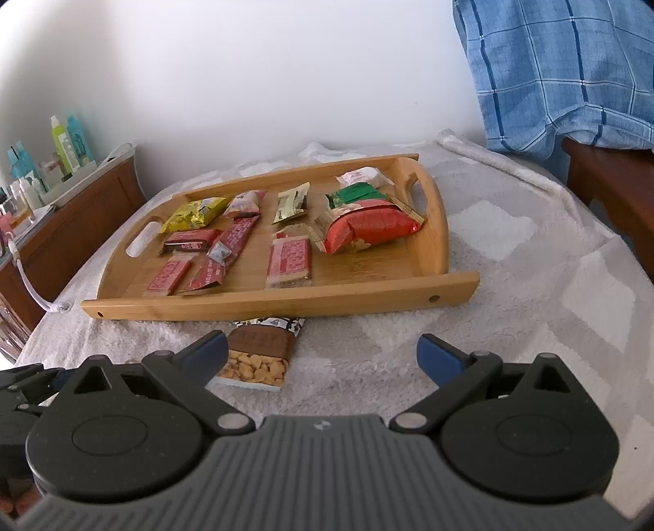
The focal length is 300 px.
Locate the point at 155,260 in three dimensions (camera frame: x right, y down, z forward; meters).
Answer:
(-0.198, 0.000, 0.321)

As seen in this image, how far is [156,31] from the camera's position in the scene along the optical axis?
0.471 m

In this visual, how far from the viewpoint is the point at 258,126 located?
2.005 feet

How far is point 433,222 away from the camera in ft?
0.741

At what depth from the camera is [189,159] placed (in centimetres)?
67.6

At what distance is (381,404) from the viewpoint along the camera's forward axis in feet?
0.527

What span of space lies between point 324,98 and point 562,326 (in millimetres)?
569

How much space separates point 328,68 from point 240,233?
42.3cm

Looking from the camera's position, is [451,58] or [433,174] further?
[451,58]

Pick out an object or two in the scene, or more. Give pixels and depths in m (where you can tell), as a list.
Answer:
- tray [285, 302]: 0.204 m
- wooden cabinet [73, 220]: 0.468 m
- brown peanut bar [257, 359]: 0.177 m
- white cord [46, 305]

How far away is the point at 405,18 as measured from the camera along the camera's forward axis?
424 mm

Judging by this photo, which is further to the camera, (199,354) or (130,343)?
(130,343)

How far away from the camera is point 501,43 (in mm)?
335

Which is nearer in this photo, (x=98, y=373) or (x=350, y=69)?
(x=98, y=373)

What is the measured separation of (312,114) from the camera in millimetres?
583

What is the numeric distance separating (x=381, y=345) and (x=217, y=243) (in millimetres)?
175

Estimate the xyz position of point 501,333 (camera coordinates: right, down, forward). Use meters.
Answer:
(0.115, 0.047, 0.170)

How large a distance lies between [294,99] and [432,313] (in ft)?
1.765
